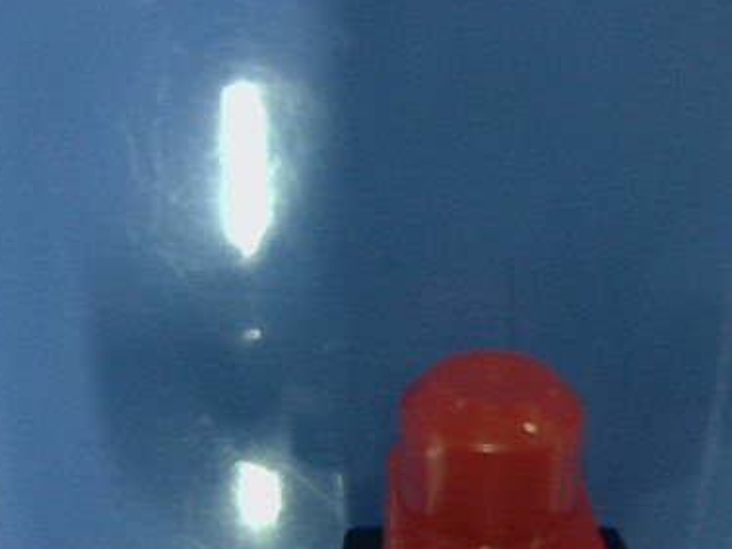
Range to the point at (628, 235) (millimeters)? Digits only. 141
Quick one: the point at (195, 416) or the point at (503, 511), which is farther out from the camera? point at (195, 416)
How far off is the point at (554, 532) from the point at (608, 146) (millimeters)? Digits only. 58
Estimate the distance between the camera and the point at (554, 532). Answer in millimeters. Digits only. 126
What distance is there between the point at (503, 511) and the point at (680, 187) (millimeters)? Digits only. 58
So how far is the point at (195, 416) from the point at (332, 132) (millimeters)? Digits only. 52
